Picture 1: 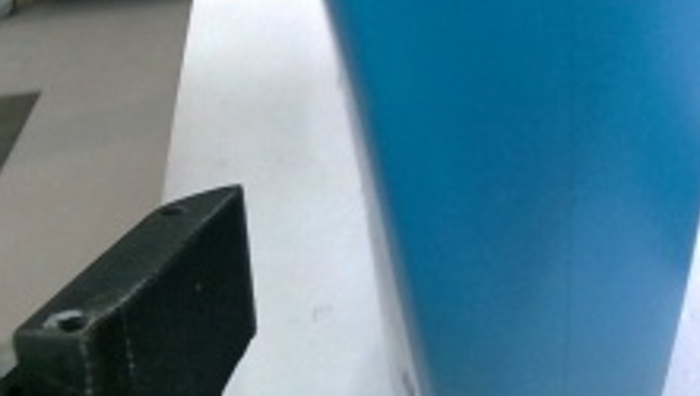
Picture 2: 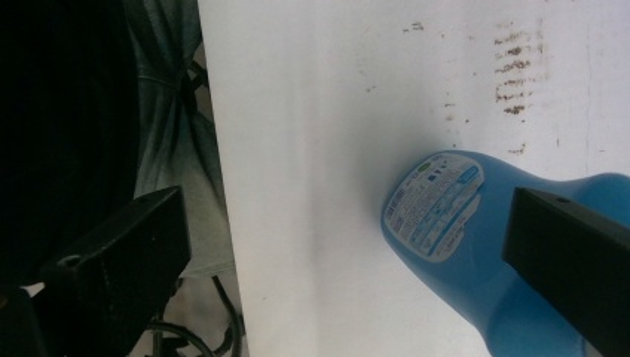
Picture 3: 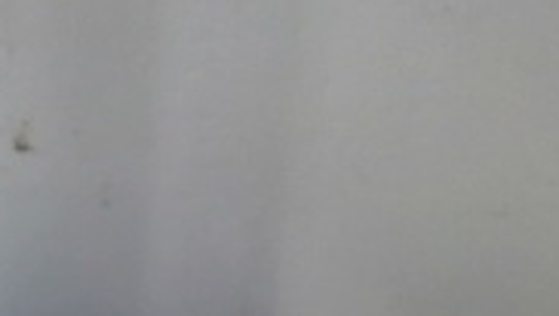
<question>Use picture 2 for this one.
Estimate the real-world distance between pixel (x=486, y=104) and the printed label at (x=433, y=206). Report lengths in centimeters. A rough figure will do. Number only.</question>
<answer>12</answer>
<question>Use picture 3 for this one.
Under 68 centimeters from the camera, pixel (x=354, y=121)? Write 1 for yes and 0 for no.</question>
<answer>1</answer>
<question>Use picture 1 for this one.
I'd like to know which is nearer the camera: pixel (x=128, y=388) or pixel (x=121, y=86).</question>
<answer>pixel (x=128, y=388)</answer>
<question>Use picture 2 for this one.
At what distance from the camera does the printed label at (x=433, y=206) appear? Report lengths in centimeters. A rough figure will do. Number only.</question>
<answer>19</answer>
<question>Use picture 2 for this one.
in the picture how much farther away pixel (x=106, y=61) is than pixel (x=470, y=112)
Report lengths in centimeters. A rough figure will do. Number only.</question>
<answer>5</answer>
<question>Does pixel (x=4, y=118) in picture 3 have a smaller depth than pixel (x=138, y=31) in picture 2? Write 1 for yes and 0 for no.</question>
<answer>1</answer>
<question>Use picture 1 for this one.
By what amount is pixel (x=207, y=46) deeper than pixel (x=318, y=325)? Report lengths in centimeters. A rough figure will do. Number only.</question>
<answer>15</answer>
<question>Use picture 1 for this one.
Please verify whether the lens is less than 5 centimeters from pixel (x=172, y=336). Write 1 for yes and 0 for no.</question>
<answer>0</answer>
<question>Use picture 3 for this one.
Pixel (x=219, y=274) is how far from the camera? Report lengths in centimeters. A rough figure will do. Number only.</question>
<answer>28</answer>
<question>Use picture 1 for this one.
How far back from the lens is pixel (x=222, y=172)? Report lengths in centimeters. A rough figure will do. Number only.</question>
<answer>30</answer>
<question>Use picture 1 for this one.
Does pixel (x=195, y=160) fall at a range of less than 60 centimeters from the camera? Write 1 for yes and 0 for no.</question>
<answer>1</answer>
